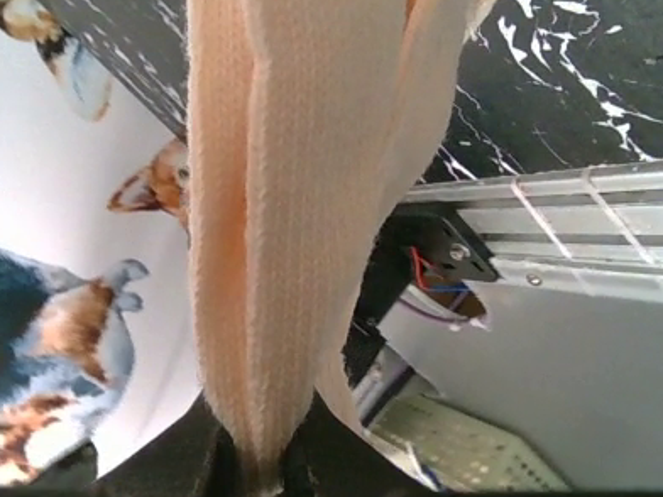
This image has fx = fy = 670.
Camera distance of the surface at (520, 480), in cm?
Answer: 74.3 centimeters
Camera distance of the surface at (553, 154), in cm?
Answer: 32.6 centimeters
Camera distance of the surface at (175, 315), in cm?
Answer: 77.0 centimeters
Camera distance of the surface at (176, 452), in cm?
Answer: 8.7 centimeters
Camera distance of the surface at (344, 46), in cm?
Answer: 8.0 centimeters
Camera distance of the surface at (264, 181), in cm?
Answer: 8.1 centimeters
